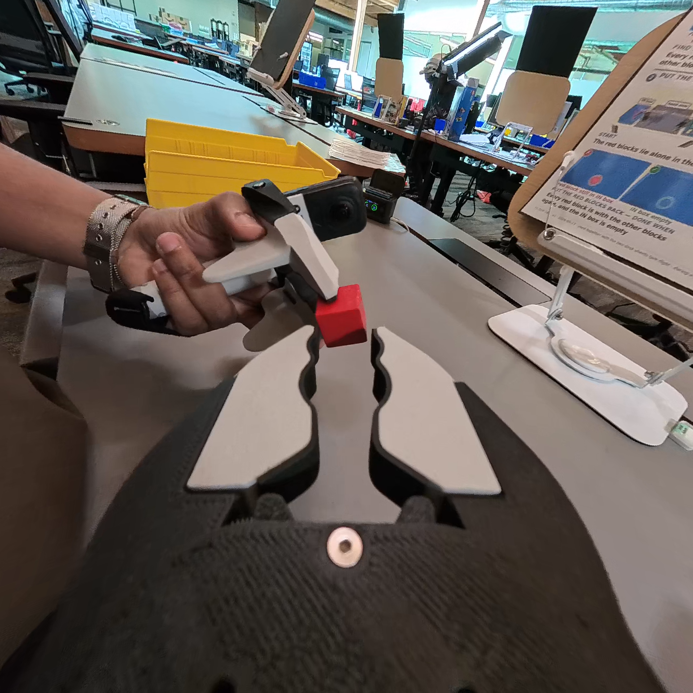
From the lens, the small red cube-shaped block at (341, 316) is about 0.129 meters away.
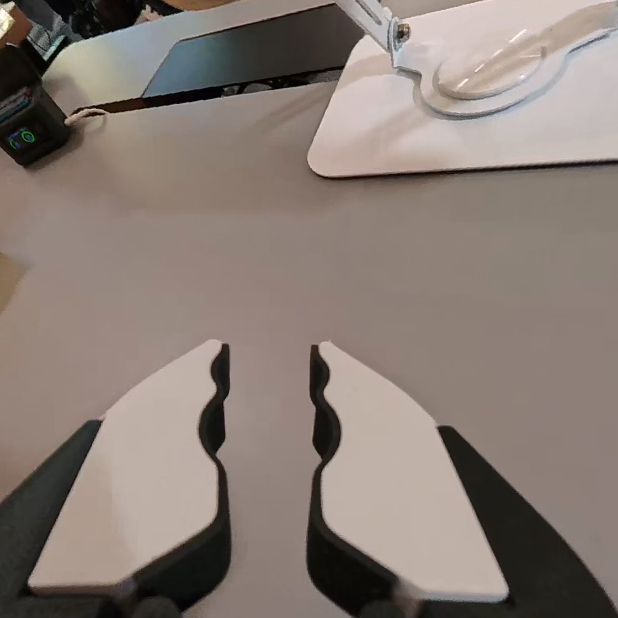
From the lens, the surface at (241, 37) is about 0.511 meters away.
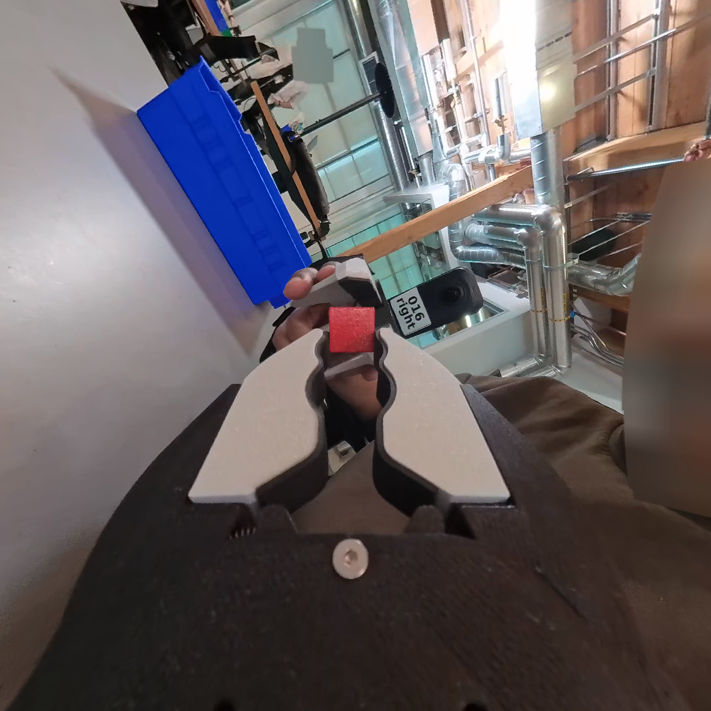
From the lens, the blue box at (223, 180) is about 0.394 meters away.
